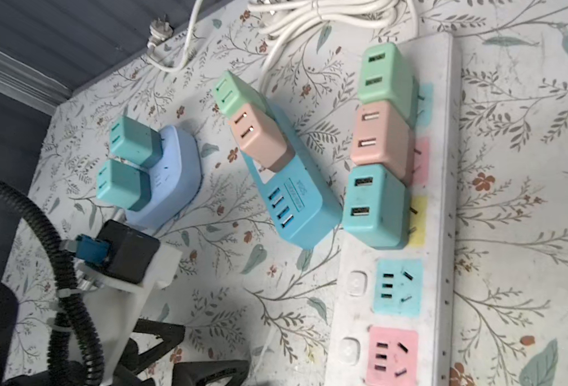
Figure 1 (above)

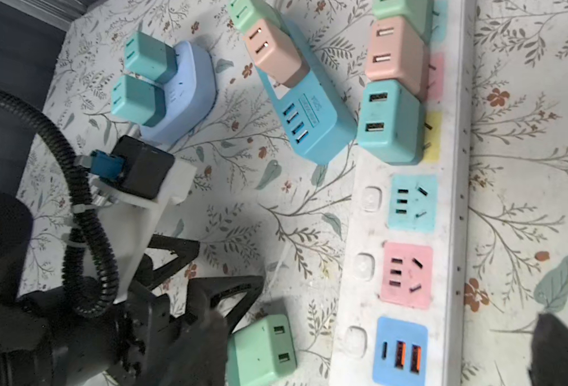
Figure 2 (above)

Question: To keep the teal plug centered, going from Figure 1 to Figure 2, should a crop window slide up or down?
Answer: up

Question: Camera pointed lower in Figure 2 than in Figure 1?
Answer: yes

